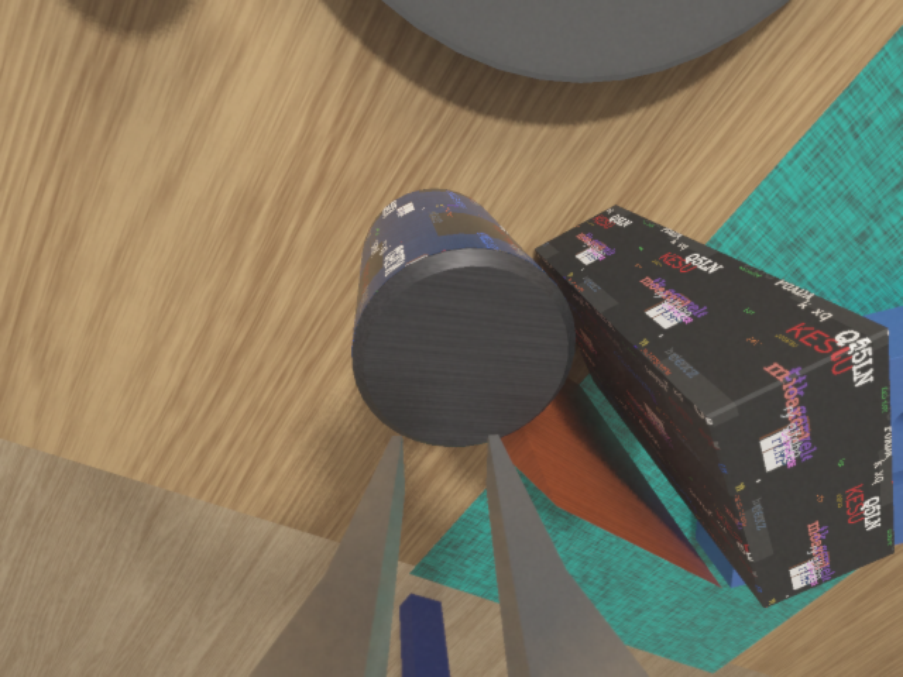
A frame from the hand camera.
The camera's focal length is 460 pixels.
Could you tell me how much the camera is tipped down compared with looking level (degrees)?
Around 62 deg.

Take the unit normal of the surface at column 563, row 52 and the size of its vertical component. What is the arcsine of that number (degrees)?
Around 57 deg.

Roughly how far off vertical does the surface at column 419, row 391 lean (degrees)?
Around 90 deg.

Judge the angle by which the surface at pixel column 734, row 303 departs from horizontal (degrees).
Around 90 deg.

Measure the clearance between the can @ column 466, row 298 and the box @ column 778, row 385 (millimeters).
Around 17 mm.

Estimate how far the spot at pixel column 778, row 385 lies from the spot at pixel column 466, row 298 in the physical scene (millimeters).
Around 84 mm.

